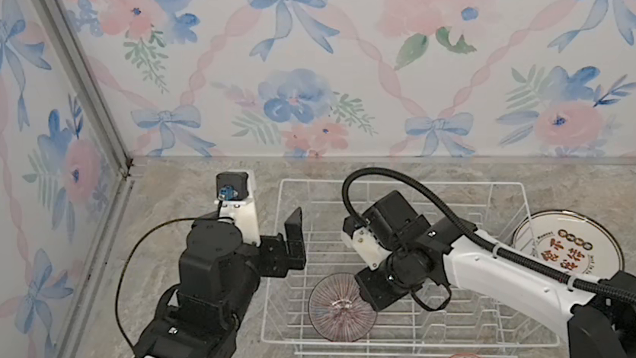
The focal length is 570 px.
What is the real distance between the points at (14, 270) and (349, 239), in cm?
54.1
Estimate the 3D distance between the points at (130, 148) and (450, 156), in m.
0.702
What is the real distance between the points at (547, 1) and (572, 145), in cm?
37.0
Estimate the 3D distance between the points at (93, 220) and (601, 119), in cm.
106.8
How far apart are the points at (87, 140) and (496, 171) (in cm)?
84.4
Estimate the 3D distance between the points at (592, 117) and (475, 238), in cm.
66.2
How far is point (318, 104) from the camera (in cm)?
115.7
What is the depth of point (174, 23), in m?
1.015
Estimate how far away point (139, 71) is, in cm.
108.9
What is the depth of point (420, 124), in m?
1.199
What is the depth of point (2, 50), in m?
0.868
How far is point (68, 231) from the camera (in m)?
1.065
